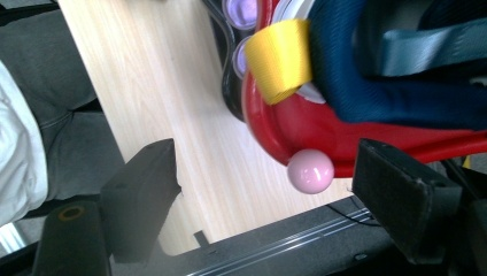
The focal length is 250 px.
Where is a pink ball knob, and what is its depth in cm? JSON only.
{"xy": [310, 170], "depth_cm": 16.4}
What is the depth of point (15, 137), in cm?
45.9
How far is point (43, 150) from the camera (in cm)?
51.5
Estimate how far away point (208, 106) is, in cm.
48.6
